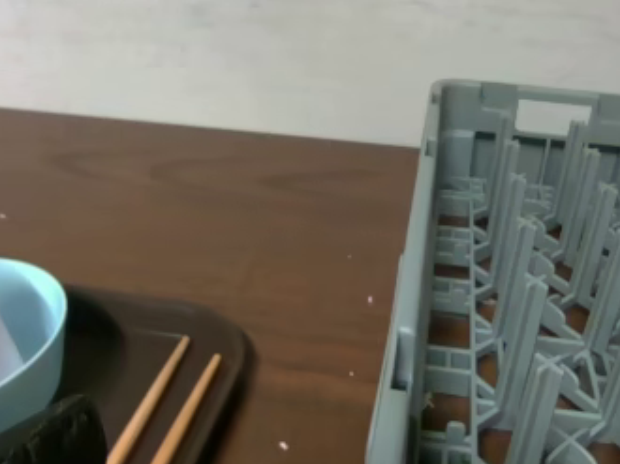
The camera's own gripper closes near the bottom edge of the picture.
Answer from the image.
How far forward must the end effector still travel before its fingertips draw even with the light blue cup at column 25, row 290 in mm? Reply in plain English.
Ignoring sideways offset, the light blue cup at column 25, row 290 is ahead of the fingertips along the tool axis by 209 mm.

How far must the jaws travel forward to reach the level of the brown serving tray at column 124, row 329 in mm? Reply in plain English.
The along-axis distance from the fingertips to the brown serving tray works out to 223 mm.

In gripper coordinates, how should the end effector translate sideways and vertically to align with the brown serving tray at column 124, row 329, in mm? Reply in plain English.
The sideways and vertical offset from the gripper's axis to the brown serving tray at column 124, row 329 is 153 mm to the left and 132 mm down.

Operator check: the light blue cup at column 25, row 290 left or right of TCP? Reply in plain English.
To bring the tool in line with the light blue cup at column 25, row 290, nudge it left.

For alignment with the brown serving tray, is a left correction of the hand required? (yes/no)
Yes.

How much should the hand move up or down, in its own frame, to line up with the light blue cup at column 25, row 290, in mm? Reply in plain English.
In the gripper's own frame, the vertical correction needed to align with the light blue cup at column 25, row 290 is 98 mm down.

